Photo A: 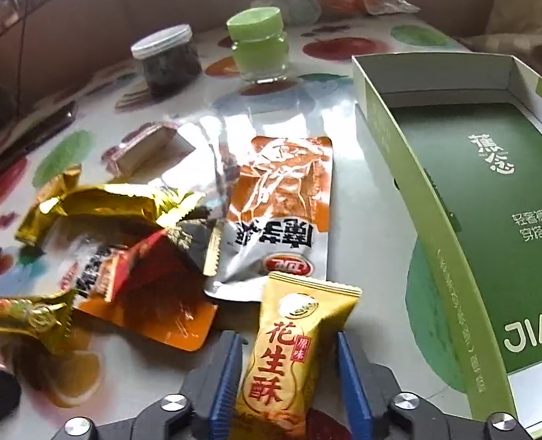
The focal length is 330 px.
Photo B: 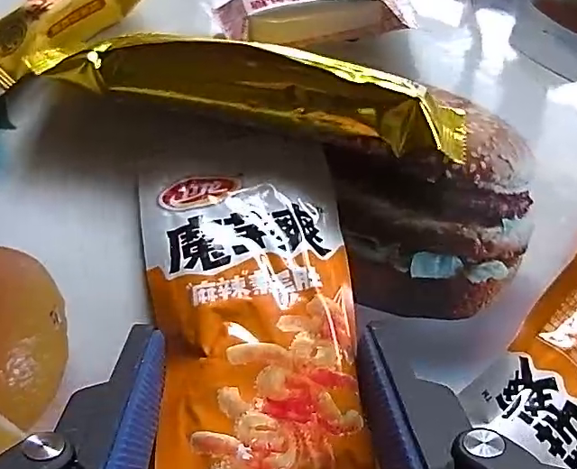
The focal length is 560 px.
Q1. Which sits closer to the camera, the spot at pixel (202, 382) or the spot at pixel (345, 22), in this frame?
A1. The spot at pixel (202, 382) and the spot at pixel (345, 22) differ in depth, and the closer of them is the spot at pixel (202, 382).

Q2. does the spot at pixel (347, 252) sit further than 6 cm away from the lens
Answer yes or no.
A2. Yes.

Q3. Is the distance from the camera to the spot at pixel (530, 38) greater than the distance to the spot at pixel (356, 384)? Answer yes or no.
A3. Yes.

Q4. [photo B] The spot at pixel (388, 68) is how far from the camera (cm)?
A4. The camera is separated from the spot at pixel (388, 68) by 17.9 cm.

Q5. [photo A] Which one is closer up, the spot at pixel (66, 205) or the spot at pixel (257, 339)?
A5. Of the spot at pixel (66, 205) and the spot at pixel (257, 339), the lower depth value goes to the spot at pixel (257, 339).

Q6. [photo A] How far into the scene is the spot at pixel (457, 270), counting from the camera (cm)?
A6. The range from the camera to the spot at pixel (457, 270) is 10.3 cm.

